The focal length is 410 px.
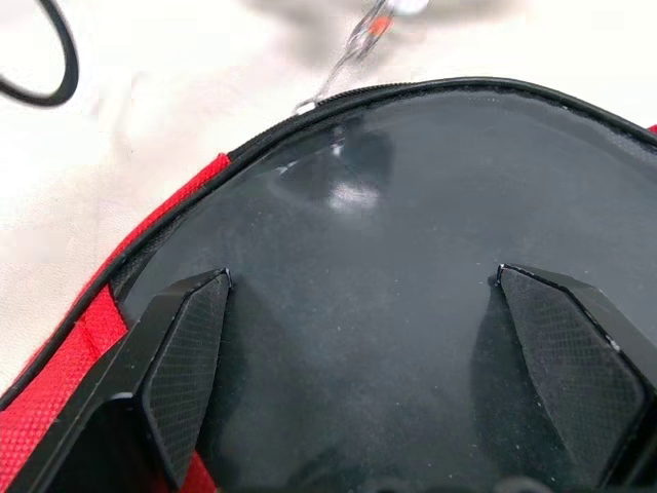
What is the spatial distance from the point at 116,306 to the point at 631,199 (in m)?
0.15

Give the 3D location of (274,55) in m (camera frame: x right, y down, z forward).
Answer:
(-0.021, -0.079, 0.166)

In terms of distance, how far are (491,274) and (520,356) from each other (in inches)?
0.93

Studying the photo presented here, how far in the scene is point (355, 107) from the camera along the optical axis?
0.13 metres

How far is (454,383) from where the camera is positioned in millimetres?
98

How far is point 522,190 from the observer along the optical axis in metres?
0.12

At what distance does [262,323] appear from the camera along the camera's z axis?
9.9 centimetres

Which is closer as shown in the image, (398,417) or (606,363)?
(606,363)

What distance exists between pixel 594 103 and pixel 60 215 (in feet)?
0.65

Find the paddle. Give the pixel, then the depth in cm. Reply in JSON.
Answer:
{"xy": [411, 308], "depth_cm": 10.2}

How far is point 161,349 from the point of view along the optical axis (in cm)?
6.5

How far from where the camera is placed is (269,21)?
176mm

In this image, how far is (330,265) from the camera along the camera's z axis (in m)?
0.11

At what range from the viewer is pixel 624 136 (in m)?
0.13

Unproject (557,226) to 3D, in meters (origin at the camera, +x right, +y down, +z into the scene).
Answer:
(0.068, -0.006, 0.116)

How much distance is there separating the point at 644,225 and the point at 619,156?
2.4cm

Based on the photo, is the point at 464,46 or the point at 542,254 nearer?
the point at 542,254

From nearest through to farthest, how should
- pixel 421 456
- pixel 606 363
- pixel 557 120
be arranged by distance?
pixel 606 363, pixel 421 456, pixel 557 120
